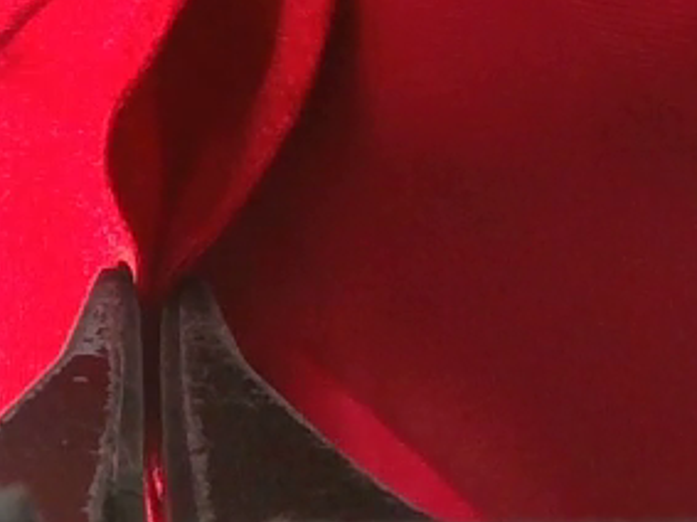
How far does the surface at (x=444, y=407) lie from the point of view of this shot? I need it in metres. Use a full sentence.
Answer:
The distance between the lens and the surface at (x=444, y=407) is 0.125 meters.
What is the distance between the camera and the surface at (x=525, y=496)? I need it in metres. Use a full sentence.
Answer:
The z-distance from the camera to the surface at (x=525, y=496) is 0.124 meters.
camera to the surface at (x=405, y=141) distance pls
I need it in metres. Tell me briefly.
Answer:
The depth at the surface at (x=405, y=141) is 0.114 meters.
